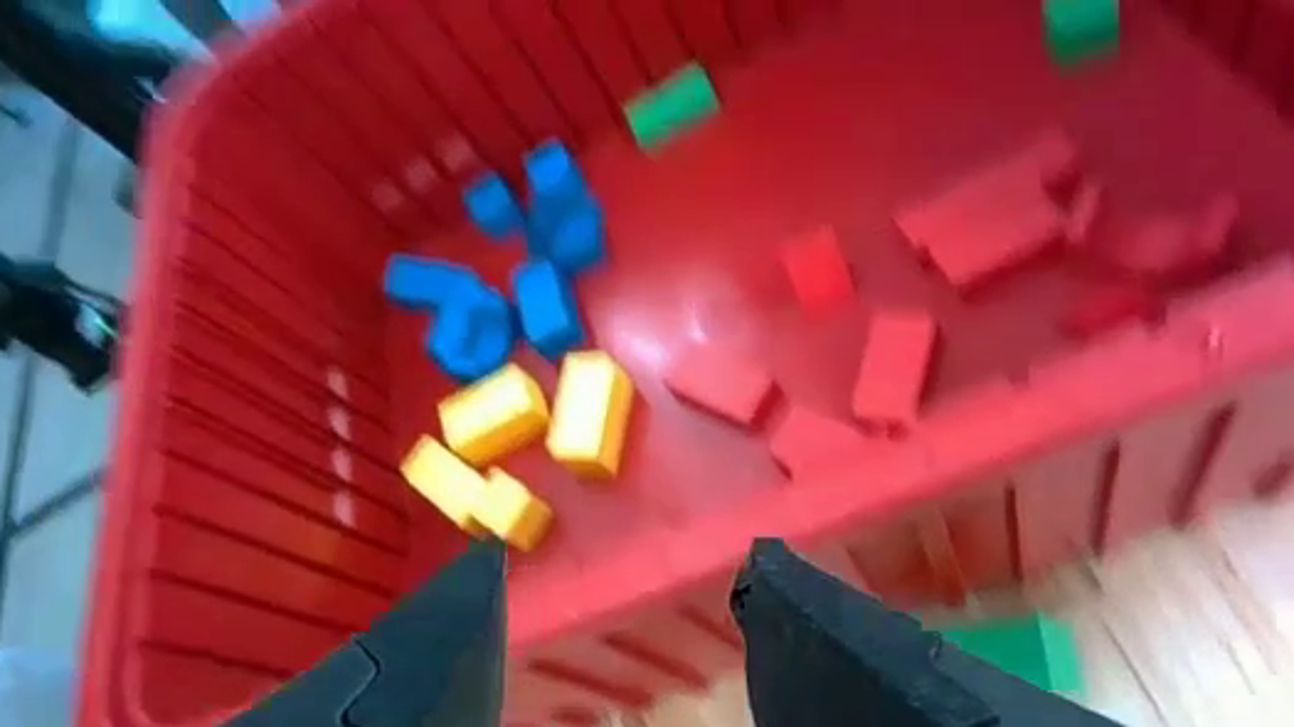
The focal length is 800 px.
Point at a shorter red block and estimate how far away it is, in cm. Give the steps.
Pixel: (903, 336)
Opposite edges: (863, 361), (925, 377)
Size in pixels = √((925 − 863)² + (377 − 361)²) = 64 px
Actual size ≈ 3.2 cm
Distance = focal length × actual size / size in pixels = 800 × 3.2 / 64 = 40.0 cm
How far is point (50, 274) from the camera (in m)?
0.751
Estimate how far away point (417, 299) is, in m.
0.557
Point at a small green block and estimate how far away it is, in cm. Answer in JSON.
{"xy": [1024, 644], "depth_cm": 30.6}
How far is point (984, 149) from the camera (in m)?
0.449
